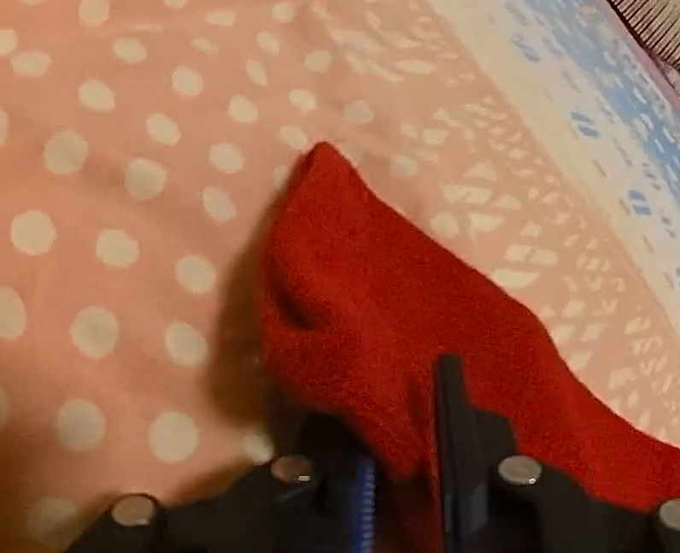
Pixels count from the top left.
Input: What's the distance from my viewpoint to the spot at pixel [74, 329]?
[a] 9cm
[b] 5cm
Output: [a]
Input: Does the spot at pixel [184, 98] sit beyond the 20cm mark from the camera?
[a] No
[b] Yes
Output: [a]
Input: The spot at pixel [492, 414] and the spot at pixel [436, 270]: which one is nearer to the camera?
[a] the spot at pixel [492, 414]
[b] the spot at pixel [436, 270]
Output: [a]
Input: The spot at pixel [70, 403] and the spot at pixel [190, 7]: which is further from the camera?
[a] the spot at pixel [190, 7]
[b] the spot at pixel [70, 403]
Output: [a]
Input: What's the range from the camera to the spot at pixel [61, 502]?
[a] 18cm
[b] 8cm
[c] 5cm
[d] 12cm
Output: [b]
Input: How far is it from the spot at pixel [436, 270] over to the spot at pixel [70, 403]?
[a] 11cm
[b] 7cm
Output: [a]
